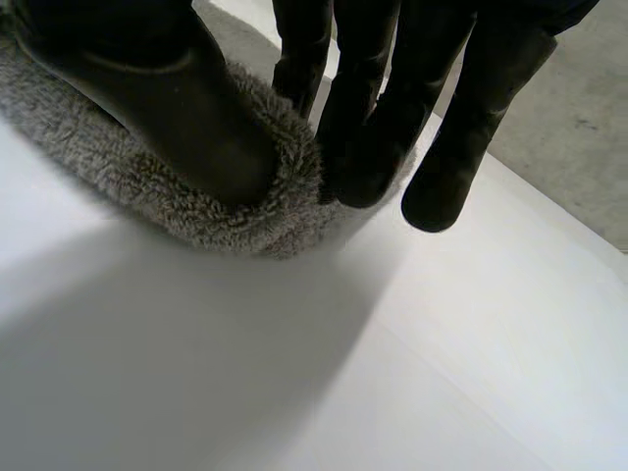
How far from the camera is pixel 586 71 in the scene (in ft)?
1.713

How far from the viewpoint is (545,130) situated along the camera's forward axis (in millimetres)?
567

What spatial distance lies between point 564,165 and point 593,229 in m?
0.108

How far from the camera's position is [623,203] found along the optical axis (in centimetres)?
55.3

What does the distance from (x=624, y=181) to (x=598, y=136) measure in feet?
0.242

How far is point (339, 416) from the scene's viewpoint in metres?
0.131

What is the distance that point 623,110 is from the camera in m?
0.518

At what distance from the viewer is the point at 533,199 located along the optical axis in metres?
0.522

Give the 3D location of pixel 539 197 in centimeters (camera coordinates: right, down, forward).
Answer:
(33.1, -5.0, 55.5)

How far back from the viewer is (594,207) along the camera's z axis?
22.49 inches

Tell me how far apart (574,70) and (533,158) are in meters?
0.127

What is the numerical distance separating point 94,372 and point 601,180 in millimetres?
669

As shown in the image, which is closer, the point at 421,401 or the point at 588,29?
the point at 421,401

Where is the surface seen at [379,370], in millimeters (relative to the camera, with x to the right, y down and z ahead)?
(27, 54, 150)

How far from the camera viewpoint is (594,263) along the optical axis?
40.7cm

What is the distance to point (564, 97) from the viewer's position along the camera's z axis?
54.3 centimetres

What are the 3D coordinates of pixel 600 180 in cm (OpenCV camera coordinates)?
(42.1, -7.6, 55.6)

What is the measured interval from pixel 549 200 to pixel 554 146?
0.080 m

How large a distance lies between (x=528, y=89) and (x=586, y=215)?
209 mm
